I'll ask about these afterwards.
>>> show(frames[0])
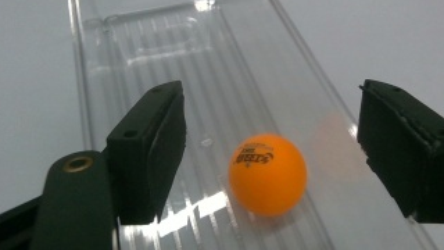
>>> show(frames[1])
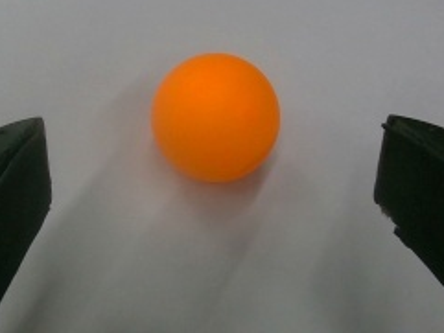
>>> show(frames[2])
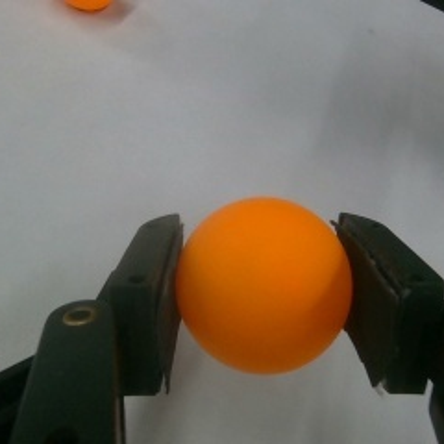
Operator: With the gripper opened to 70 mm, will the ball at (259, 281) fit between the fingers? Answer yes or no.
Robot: yes
